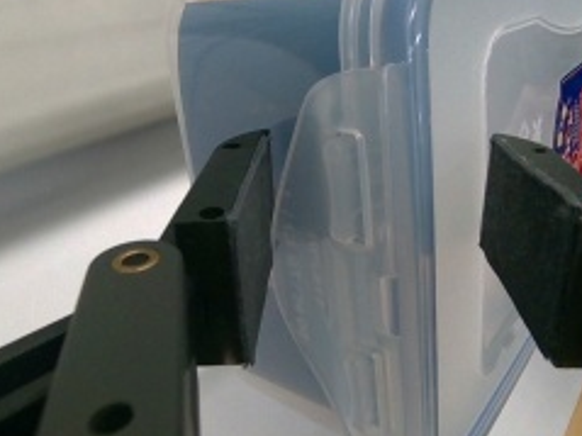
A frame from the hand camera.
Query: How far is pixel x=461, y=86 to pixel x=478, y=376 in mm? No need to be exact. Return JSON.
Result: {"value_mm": 95}
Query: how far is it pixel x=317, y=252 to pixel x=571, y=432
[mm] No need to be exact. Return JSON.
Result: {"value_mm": 273}
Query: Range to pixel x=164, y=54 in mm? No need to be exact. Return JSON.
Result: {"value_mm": 353}
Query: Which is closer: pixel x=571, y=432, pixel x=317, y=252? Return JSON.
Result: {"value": "pixel x=317, y=252"}
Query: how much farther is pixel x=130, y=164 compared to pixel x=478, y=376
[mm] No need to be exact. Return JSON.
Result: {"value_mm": 143}
